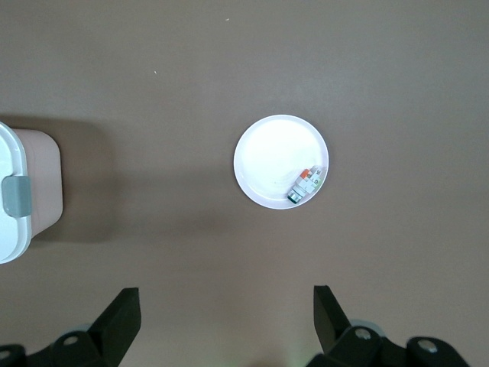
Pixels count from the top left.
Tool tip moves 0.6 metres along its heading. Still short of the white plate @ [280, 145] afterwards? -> No
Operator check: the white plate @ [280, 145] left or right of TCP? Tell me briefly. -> For the white plate @ [280, 145], it's right.
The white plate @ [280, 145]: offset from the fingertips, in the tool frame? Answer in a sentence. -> Move the gripper 0.083 metres right, 0.087 metres up and 0.432 metres forward.
